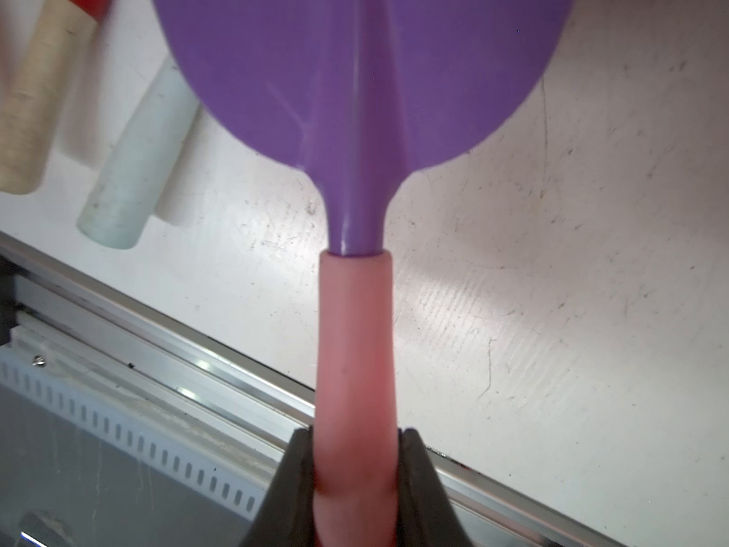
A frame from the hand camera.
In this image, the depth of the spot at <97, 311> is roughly 21.8 cm.
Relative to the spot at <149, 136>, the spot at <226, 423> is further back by 8.1 cm.
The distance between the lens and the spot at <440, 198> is 14.6 cm.
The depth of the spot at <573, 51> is 12.0 cm.
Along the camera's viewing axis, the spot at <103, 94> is 16.3 cm out.
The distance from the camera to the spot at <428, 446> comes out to 19.2 cm.
